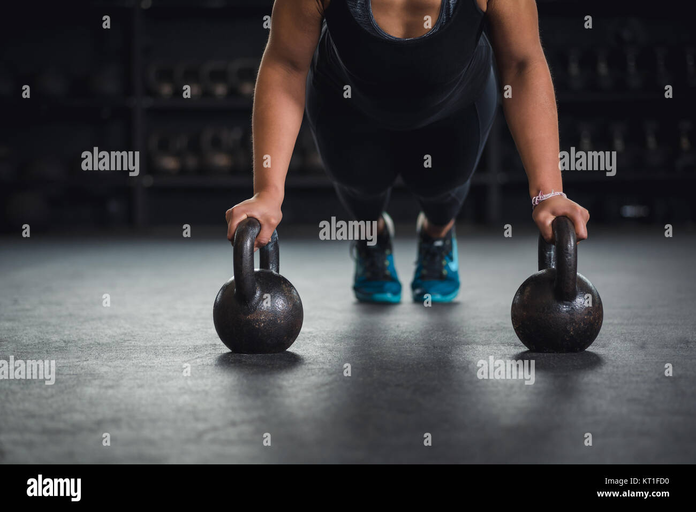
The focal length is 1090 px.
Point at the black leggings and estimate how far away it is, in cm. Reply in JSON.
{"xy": [401, 154], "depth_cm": 263.3}
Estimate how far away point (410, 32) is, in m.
2.205
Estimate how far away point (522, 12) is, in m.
2.182
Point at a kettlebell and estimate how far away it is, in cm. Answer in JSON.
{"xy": [557, 299], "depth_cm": 211.2}
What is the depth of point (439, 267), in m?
2.883
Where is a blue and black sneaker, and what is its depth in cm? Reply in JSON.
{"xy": [376, 268], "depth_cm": 286.2}
